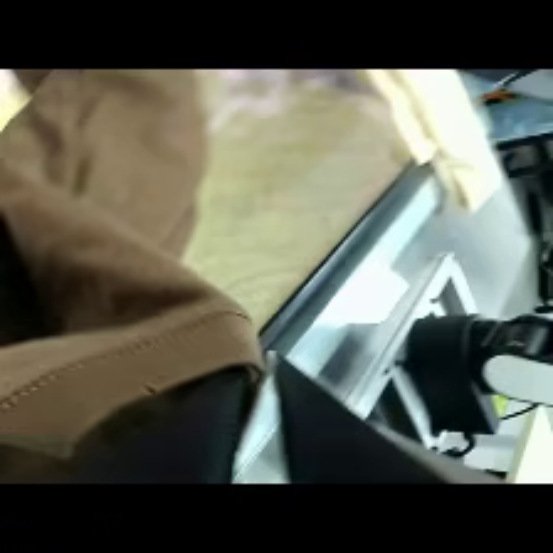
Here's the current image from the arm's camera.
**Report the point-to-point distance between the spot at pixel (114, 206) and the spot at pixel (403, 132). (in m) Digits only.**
0.495

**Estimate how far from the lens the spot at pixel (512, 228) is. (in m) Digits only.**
1.069

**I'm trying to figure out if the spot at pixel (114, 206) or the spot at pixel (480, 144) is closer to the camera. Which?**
spot at pixel (114, 206)

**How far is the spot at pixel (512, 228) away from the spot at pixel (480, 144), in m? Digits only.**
0.241

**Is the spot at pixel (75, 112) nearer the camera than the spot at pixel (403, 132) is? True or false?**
True

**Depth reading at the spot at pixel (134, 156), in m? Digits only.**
0.456

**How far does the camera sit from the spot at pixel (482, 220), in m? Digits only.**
0.971

